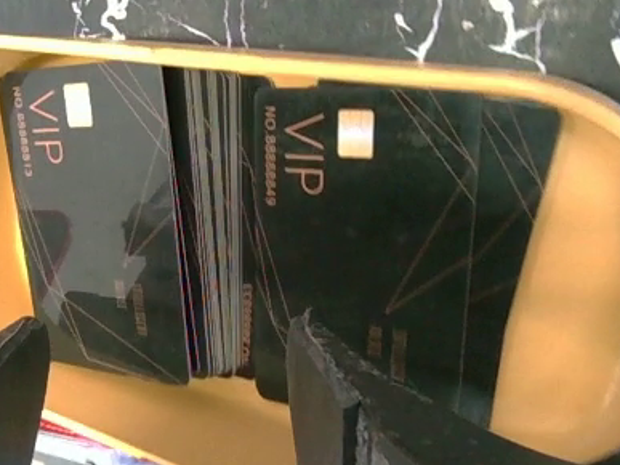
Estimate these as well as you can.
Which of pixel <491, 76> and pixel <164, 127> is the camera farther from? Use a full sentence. Of pixel <491, 76> and pixel <164, 127>, the camera is farther from pixel <164, 127>.
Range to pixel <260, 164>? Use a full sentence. The range from the camera to pixel <260, 164> is 17.7 centimetres.
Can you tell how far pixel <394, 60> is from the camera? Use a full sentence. The distance between the lens and pixel <394, 60> is 16.9 centimetres.
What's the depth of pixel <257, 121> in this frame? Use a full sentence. Measured from the camera, pixel <257, 121> is 17.4 centimetres away.
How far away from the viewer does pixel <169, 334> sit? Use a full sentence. Pixel <169, 334> has a depth from the camera of 18.0 centimetres.
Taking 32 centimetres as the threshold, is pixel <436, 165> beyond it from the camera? No
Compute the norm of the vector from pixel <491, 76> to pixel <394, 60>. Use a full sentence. Measured in 3D, the distance from pixel <491, 76> to pixel <394, 60> is 5.1 centimetres.
